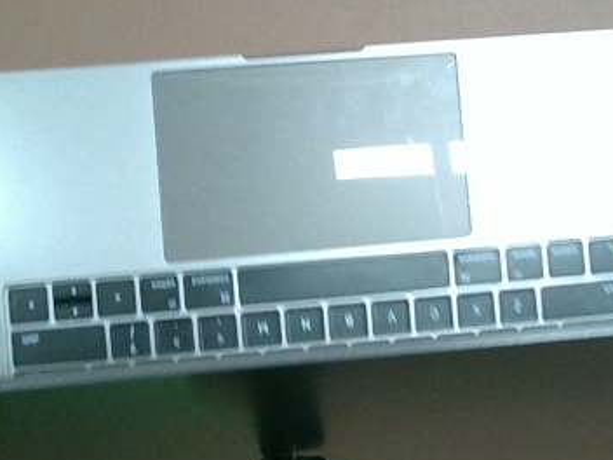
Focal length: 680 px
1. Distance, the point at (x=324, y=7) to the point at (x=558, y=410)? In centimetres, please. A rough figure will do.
21 cm.
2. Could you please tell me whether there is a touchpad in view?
Yes, there is a touchpad in view.
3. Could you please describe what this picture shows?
The picture shows part of a silver laptop seen upside down, with its grey touchpad above rows of dark keys, against a brownish background.
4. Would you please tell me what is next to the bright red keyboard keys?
The keys are dark, not red.
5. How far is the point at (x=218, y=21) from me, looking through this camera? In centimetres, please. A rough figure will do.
31 cm.
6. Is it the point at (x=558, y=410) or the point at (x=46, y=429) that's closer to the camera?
The point at (x=46, y=429).
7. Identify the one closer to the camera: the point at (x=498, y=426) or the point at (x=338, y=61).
The point at (x=498, y=426).
